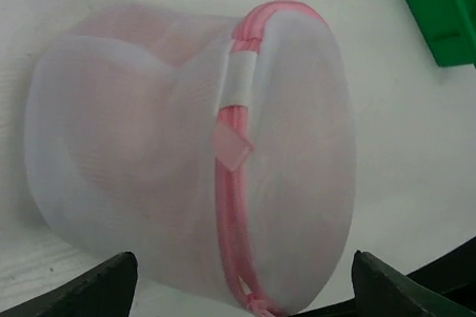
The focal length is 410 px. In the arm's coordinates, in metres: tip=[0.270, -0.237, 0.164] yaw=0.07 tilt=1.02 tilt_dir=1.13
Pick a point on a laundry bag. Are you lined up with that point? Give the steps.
Laundry bag: pixel (245, 176)
Spot straight below the gripper: (212, 250)
Error right in the picture ≈ 0.009 m
Error up in the picture ≈ 0.030 m
Picture right, in the arm's axes = (cos(yaw), sin(yaw)) = (cos(0.07), sin(0.07)) = (0.998, 0.070)
Picture up, in the arm's axes = (-sin(yaw), cos(yaw)) = (-0.070, 0.998)
Move = error right × picture right + error up × picture up = 0.009 × (0.998, 0.070) + 0.030 × (-0.070, 0.998) = (0.007, 0.031) m
Target = tip + move = (0.270, -0.237) + (0.007, 0.031) = (0.277, -0.206) m
Length of the move = √(0.007² + 0.031²) = 0.032 m
Lined up (within 0.02 m)? 0.032 ≥ 0.02, so no
